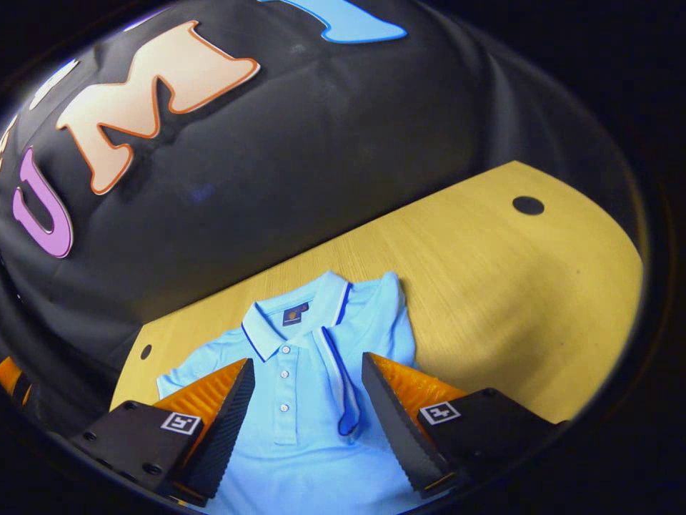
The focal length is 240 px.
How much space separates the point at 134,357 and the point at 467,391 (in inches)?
26.04

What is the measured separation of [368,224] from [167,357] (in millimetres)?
480

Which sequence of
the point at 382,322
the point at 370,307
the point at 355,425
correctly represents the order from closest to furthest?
1. the point at 355,425
2. the point at 382,322
3. the point at 370,307

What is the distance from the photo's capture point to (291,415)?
0.582 feet

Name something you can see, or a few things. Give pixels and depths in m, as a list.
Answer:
- wooden table (488,285): 0.219 m
- light blue polo shirt (302,429): 0.161 m

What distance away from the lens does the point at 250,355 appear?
25.3cm

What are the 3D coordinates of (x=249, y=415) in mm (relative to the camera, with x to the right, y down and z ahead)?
(-95, 205, 183)

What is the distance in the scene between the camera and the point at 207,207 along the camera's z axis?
1.000 ft

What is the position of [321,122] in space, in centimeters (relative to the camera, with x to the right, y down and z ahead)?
(-2.0, -21.7, 27.2)

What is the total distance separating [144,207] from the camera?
0.862ft

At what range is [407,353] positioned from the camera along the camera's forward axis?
0.195m

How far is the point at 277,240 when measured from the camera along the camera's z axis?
0.377m

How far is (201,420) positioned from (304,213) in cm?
34.1

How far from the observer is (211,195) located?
29.5 centimetres

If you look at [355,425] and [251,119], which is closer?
[355,425]

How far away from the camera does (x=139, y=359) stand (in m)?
0.320

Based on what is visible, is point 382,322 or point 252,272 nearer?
point 382,322

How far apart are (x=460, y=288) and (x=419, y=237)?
0.118 meters
